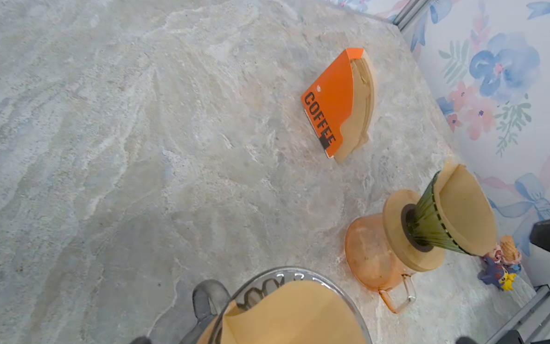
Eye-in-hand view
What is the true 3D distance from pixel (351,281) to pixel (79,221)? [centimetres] Approximately 32.8 centimetres
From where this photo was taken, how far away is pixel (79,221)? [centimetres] Approximately 32.4 centimetres
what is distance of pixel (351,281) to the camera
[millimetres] Approximately 426 millimetres
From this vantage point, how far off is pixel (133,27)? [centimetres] Approximately 45.2 centimetres
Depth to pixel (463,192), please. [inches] Approximately 14.1 inches
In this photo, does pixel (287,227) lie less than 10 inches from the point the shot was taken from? No
